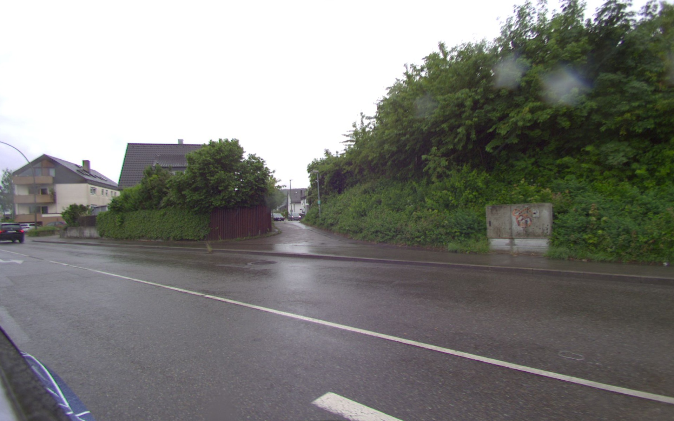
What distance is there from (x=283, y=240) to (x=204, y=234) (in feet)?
15.4

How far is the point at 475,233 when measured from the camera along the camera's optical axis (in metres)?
12.4

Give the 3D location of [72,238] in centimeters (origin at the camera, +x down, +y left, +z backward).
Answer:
(240, 2227, -3009)

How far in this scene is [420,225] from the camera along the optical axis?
13833 mm

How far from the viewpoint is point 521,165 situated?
12883 mm

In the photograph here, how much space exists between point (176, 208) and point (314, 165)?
13.1m

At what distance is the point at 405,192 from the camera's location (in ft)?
57.0

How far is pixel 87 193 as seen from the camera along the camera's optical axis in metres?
53.4

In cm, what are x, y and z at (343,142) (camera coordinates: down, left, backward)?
(-415, -74, -2234)

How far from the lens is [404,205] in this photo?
16.0 metres

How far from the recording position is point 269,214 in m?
21.2

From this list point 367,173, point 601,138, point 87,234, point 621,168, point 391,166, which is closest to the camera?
point 621,168

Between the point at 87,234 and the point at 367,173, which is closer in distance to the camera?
the point at 367,173

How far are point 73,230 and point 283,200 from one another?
20429 mm

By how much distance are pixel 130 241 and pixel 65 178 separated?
133 ft

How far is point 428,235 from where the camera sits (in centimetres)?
1323

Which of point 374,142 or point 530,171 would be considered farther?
point 374,142

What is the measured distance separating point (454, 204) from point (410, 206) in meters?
2.19

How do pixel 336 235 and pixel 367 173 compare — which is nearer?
pixel 336 235

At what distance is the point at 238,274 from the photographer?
18.9m

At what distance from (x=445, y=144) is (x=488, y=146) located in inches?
79.2

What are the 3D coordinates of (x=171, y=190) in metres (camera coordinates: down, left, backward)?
(-1.06, 9.31, -20.36)

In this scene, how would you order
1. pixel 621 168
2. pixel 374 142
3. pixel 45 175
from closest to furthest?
pixel 621 168 → pixel 374 142 → pixel 45 175
